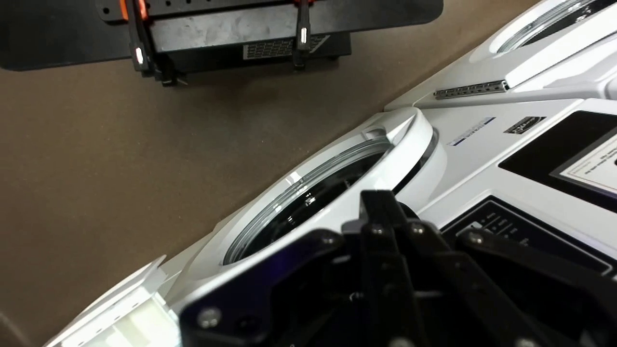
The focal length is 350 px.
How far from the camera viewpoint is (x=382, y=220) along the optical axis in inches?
5.36

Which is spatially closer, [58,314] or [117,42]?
[117,42]

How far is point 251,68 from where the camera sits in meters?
1.174

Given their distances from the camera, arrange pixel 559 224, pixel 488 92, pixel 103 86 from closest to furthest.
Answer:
pixel 559 224, pixel 488 92, pixel 103 86

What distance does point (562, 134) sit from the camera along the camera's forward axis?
0.374 metres

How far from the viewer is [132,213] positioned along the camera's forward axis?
1189mm

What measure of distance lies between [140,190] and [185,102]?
0.329 m

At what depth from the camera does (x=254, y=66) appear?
1.175 meters

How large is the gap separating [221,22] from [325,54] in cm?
75.0

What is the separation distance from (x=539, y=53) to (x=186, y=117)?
3.247ft

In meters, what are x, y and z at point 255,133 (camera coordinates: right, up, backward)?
(-0.192, 0.140, -1.199)

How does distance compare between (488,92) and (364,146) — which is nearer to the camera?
(488,92)

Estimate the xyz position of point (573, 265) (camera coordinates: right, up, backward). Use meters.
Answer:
(0.078, -0.027, -0.105)

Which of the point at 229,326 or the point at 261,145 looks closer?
the point at 229,326

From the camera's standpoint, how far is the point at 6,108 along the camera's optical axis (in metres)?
1.098

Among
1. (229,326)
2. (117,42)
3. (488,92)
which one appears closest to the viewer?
(229,326)

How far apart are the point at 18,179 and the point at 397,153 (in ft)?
4.056

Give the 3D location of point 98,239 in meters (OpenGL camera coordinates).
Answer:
(-0.716, -0.220, -1.188)

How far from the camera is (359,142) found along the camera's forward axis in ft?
2.650

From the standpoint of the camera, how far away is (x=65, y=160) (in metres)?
1.146

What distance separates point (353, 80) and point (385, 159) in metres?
0.773

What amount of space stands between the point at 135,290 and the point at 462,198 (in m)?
0.376

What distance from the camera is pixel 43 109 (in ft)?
3.654
